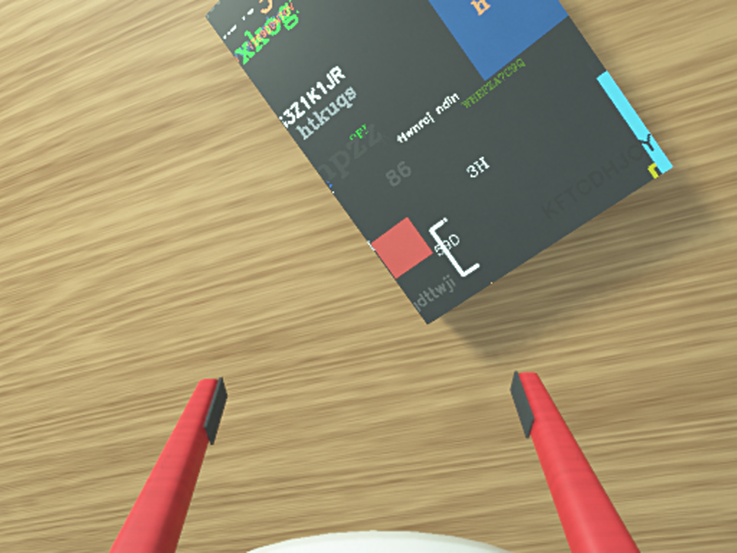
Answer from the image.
Input: Could you check if the book near <446, 127> is closer to the camera than 350 millimeters?
Output: Yes.
Input: When you look at this picture and think about how far things are from the camera, which would you say is nearer, the surface at <446, 223> or the surface at <208, 126>?
Output: The surface at <446, 223>.
Input: What's the distance to the surface at <431, 398> from the camera position (millimeters)?
Output: About 277 millimeters.
